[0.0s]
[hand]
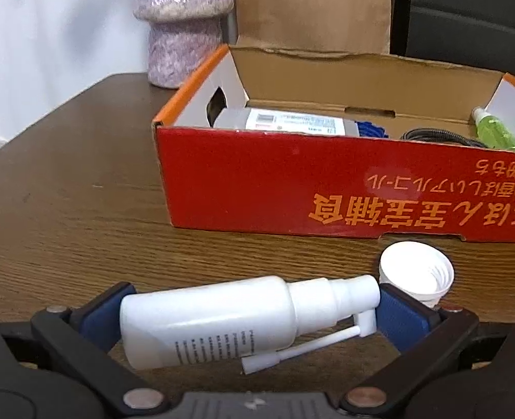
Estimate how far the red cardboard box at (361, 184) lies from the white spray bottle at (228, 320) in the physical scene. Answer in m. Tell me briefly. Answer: Close to 0.119 m.
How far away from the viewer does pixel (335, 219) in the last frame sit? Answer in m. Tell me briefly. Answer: 0.222 m.
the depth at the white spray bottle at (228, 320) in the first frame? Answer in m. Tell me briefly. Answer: Close to 0.119 m.
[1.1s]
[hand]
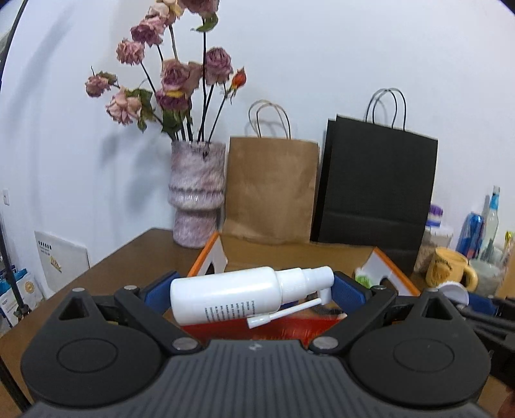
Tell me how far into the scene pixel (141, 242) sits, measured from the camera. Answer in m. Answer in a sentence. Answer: Pixel (141, 242) sits about 0.534 m away.
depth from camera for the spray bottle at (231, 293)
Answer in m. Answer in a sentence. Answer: It's roughly 0.116 m from the lens.
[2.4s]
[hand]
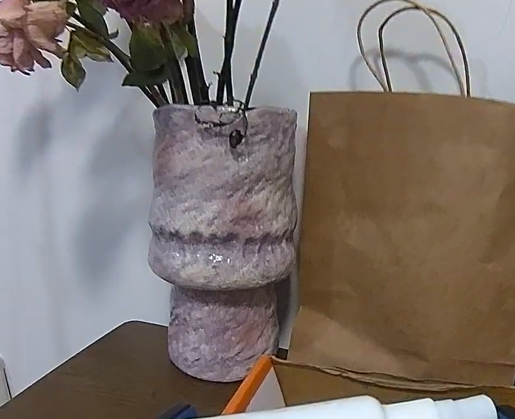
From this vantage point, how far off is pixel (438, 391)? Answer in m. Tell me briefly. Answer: 0.280 m or so.
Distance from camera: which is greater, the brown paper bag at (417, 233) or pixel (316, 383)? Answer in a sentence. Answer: The brown paper bag at (417, 233) is the farther one.
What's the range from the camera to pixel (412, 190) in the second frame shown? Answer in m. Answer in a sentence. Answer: The depth is 0.437 m.
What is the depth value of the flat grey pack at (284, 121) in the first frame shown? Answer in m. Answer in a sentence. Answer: Its depth is about 0.211 m.
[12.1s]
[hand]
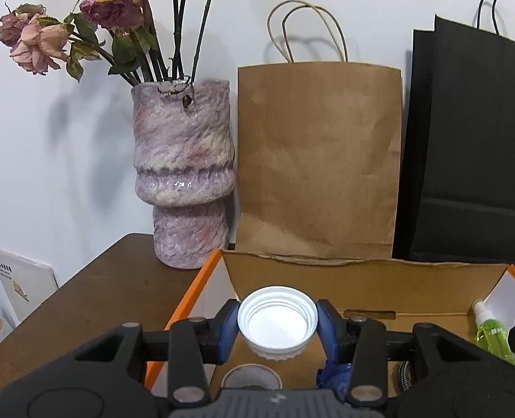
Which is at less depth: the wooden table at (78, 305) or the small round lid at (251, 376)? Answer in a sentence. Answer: The small round lid is nearer the lens.
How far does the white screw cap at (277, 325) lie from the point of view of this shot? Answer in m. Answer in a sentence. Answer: The depth is 0.125 m.
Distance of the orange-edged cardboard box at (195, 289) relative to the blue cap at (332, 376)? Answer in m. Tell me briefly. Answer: Looks like 0.128 m.
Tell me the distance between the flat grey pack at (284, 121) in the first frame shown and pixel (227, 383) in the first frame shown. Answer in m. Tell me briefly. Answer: Approximately 0.141 m.
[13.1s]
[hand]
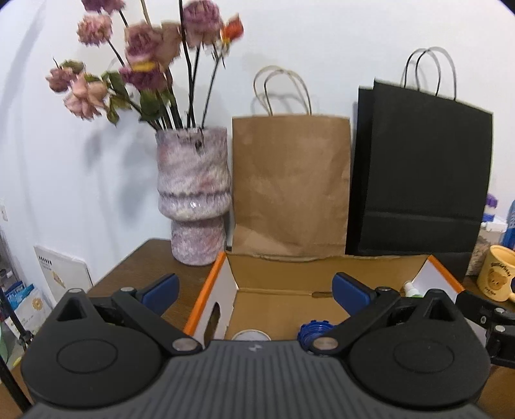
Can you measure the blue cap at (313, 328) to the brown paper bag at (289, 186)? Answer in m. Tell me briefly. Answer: Just about 0.227 m.
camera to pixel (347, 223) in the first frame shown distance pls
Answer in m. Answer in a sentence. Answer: I'd say 0.223 m.
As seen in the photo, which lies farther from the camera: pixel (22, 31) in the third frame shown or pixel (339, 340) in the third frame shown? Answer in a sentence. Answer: Pixel (339, 340) in the third frame shown is further.
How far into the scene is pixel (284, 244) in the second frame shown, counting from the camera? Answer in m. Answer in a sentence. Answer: The camera is 0.461 m from pixel (284, 244) in the second frame shown.
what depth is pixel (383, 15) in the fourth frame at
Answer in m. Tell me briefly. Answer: Depth: 0.321 m.
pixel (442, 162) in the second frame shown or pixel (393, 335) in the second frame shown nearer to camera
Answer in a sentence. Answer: Pixel (393, 335) in the second frame shown is closest.
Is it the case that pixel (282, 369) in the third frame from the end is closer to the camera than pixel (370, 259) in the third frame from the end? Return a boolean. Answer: true
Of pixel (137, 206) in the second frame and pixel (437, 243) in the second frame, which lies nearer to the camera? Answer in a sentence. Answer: Pixel (437, 243) in the second frame sits closer.
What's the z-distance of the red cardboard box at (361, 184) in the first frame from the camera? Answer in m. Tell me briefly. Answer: 0.204 m.
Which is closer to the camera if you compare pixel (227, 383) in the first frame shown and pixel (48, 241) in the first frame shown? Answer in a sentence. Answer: Pixel (227, 383) in the first frame shown is the nearer one.
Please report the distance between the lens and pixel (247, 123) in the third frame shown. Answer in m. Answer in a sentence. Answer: I'd estimate 0.349 m.
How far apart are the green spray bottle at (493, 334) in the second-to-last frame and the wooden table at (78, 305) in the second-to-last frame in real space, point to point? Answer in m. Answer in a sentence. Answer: It's about 0.458 m.
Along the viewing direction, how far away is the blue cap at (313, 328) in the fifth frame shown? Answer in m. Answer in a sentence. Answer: I'd say 0.254 m.
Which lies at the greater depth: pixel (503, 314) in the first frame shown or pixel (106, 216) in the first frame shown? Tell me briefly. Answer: Pixel (106, 216) in the first frame shown, by depth.
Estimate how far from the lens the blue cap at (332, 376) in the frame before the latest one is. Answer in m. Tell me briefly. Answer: 0.201 m, roughly.
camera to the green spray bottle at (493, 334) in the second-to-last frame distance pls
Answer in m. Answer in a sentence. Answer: Its depth is about 0.206 m.
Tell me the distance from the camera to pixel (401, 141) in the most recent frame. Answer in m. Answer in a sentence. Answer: That's 0.296 m.
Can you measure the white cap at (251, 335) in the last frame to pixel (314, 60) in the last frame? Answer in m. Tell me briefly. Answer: About 0.452 m, straight-line.
